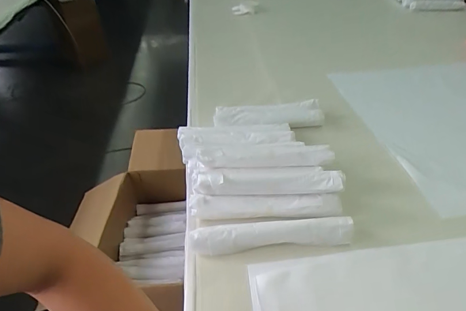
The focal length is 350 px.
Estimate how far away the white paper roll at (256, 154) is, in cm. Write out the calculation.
Edges: (196, 158), (333, 153)
Actual size ≈ 28.9 cm
Size in pixels = √((333 − 196)² + (158 − 153)²) = 137 px
Distance = focal length × actual size ÷ size in pixels = 350 × 28.9 ÷ 137 = 73.8 cm
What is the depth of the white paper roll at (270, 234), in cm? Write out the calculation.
Edges: (189, 243), (354, 228)
Actual size ≈ 29.7 cm
Size in pixels = √((354 − 189)² + (243 − 228)²) = 166 px
Distance = focal length × actual size ÷ size in pixels = 350 × 29.7 ÷ 166 = 62.6 cm
